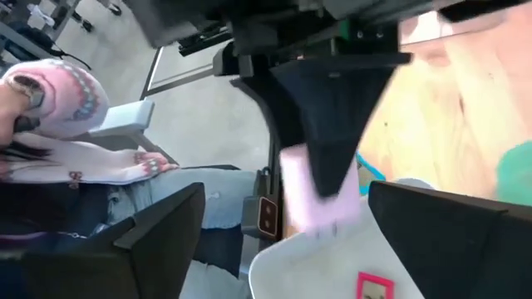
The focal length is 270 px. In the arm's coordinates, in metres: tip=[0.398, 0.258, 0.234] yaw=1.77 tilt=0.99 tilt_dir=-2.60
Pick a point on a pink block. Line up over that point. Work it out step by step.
Pink block: pixel (321, 215)
Spot straight below the gripper: (378, 268)
Error right in the image: about -0.004 m
Error up in the image: about 0.008 m
Image right, in the arm's axes = (cos(yaw), sin(yaw)) = (cos(1.77), sin(1.77)) = (-0.198, 0.980)
Image up, in the arm's axes = (-sin(yaw), cos(yaw)) = (-0.980, -0.198)
Move = error right * image right + error up * image up = -0.004 * (-0.198, 0.980) + 0.008 * (-0.980, -0.198) = (-0.007, -0.006) m
New position = tip + move = (0.398, 0.258) + (-0.007, -0.006) = (0.391, 0.252) m
Length of the move = sqrt((-0.007)^2 + (-0.006)^2) = 0.009 m
Lined up already (within 0.02 m)? 0.009 < 0.02, so yes
